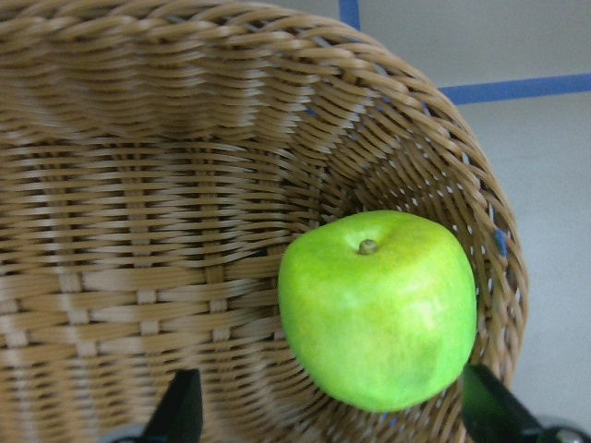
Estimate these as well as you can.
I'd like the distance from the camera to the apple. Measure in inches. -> 5.9
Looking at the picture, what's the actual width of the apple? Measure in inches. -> 3.0
